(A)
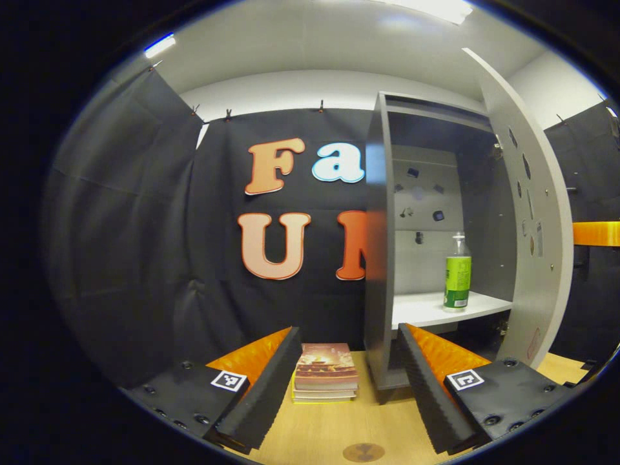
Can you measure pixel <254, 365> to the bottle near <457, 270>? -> approx 475 millimetres
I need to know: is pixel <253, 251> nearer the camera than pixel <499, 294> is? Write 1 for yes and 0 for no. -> 0
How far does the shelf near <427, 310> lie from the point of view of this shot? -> It's 422 millimetres away.
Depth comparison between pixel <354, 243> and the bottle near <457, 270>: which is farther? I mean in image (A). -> That would be pixel <354, 243>.
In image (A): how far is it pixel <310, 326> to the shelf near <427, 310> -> It comes to 561 millimetres.
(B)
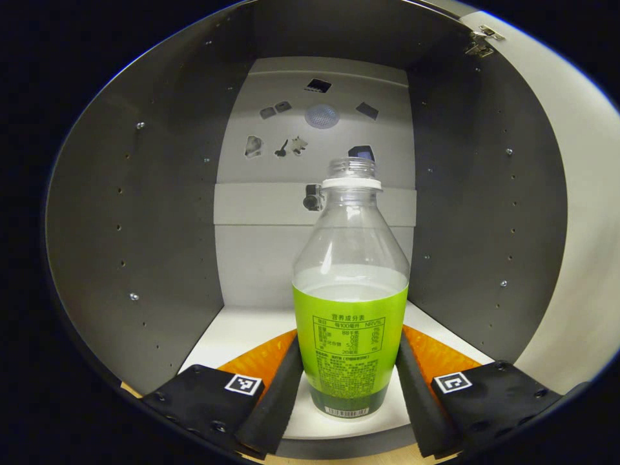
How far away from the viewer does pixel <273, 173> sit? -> 345 millimetres.
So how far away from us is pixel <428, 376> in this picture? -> The camera is 62 millimetres from pixel <428, 376>.
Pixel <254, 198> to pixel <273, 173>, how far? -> 60 millimetres
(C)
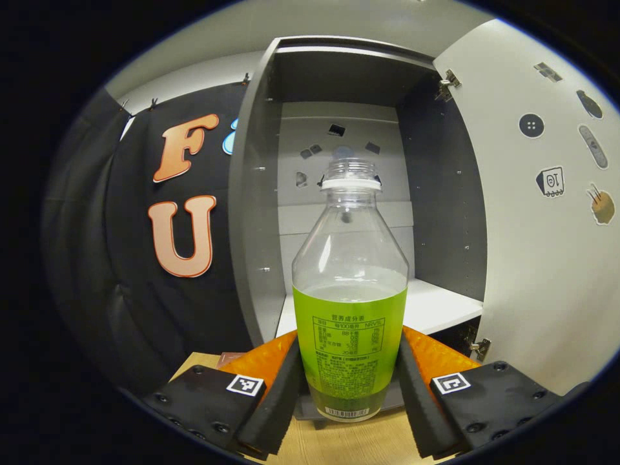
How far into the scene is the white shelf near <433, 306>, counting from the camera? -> The depth is 300 millimetres.
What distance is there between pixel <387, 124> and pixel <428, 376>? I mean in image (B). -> About 453 millimetres apart.
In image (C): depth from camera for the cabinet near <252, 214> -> The depth is 271 millimetres.
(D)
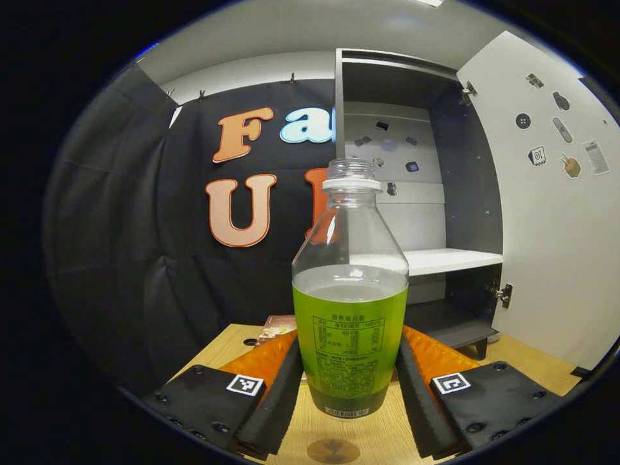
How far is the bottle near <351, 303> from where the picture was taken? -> 83 millimetres or so.
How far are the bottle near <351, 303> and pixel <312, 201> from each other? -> Around 720 millimetres, point to point.
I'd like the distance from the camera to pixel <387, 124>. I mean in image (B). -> It's roughly 351 millimetres from the lens.
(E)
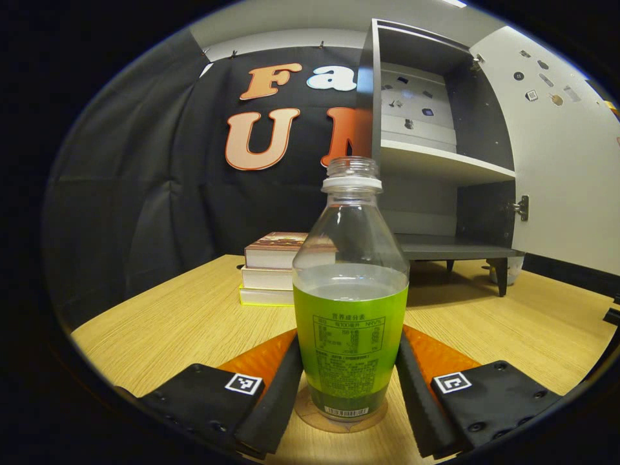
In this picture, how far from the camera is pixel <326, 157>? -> I'd estimate 748 millimetres.
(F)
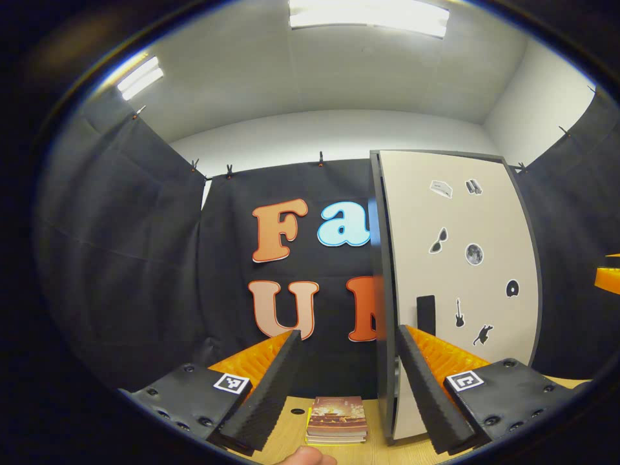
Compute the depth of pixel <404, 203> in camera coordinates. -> Its depth is about 400 millimetres.
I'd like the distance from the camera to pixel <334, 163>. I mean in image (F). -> Approximately 1141 millimetres.
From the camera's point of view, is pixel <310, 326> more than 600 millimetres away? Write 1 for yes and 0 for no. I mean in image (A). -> 1
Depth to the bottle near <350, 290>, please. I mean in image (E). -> That's 85 millimetres.
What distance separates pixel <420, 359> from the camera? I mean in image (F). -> Roughly 84 millimetres from the viewpoint.
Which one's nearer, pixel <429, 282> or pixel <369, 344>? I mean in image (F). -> Pixel <429, 282> is closest.
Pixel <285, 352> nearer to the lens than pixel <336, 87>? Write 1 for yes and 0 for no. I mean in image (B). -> 1
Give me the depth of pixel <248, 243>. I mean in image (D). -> Maybe 815 millimetres.
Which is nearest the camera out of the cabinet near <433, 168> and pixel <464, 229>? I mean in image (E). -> It looks like the cabinet near <433, 168> is nearer.
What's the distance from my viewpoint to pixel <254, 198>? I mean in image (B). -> Estimated at 338 millimetres.
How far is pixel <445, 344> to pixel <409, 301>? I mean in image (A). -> I'd say 521 millimetres.
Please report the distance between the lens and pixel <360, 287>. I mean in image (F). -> 759 millimetres.
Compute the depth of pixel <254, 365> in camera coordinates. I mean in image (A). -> 88 millimetres, roughly.
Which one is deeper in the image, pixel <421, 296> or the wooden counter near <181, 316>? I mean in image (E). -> Pixel <421, 296>, by depth.
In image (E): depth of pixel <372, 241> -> The depth is 92 millimetres.
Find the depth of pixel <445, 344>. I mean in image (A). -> Roughly 88 millimetres.
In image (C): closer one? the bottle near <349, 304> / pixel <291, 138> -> That would be the bottle near <349, 304>.
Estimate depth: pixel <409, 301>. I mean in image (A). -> 537 millimetres.
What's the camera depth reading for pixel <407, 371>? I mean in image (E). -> The depth is 72 millimetres.
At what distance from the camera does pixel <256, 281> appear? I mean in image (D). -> 830 millimetres, roughly.
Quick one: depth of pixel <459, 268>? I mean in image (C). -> The camera is 329 millimetres from pixel <459, 268>.
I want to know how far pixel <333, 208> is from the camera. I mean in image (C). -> It's roughly 104 millimetres from the lens.
